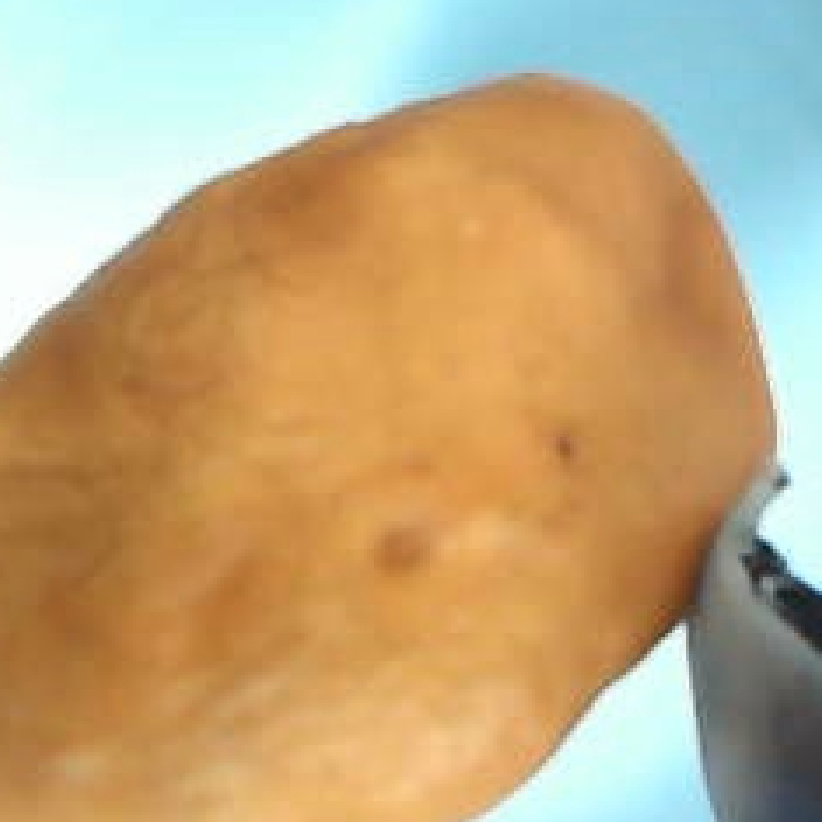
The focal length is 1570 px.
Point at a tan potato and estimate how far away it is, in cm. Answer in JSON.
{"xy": [239, 585], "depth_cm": 10.8}
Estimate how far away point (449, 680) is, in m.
0.108
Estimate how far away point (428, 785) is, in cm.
10.9
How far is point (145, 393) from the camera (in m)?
0.113
